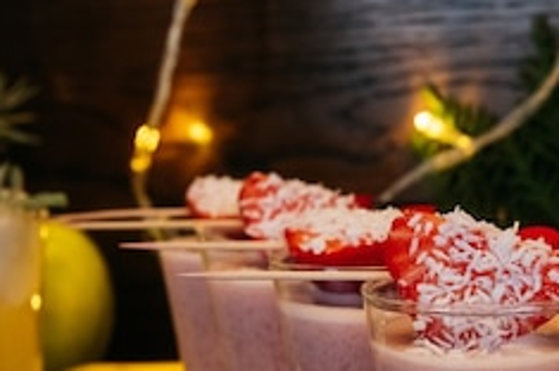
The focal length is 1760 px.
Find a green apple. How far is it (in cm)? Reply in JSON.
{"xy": [74, 300], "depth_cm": 66.6}
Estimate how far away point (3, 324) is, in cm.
52.5
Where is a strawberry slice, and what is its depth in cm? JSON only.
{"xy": [474, 272], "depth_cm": 35.0}
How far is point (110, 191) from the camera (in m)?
0.711
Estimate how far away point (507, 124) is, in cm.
58.2
